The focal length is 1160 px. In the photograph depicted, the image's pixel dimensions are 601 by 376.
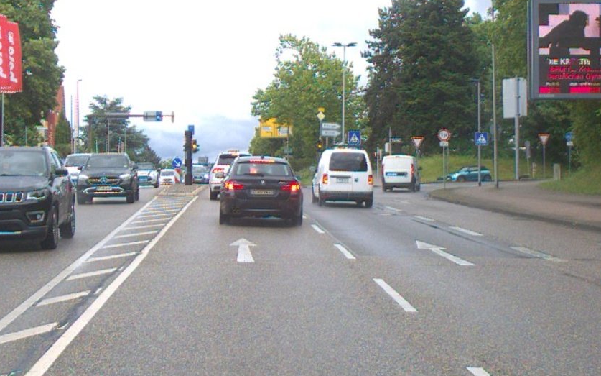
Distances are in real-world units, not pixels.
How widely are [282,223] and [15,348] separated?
17.7 m

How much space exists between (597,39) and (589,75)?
103cm

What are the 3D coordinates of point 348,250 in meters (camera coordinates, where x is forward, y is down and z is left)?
(19.20, 0.98, -0.79)

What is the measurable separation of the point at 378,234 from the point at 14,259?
28.0 feet

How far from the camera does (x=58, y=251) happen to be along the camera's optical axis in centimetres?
1849

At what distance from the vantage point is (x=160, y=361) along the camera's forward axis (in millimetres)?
8549

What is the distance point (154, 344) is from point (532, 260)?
32.0 ft

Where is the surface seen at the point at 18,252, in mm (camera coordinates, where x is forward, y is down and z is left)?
(18505, 986, 4531)

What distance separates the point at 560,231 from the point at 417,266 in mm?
10241

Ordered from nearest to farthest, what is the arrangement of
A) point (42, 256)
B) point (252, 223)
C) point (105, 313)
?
point (105, 313) → point (42, 256) → point (252, 223)

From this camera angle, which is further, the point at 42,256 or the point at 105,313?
the point at 42,256

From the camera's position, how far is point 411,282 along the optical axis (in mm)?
14389

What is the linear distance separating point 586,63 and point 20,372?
28.0 meters

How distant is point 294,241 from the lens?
21.5 metres

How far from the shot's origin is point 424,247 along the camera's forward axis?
796 inches

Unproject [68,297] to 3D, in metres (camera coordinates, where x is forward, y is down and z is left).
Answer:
(12.39, 1.12, 2.49)

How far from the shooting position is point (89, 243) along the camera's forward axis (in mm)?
20088

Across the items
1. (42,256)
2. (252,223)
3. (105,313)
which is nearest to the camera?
(105,313)

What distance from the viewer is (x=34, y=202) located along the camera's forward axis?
61.2 ft

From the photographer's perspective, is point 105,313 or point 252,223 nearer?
point 105,313

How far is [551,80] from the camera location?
33.6 meters

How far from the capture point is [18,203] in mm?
18570
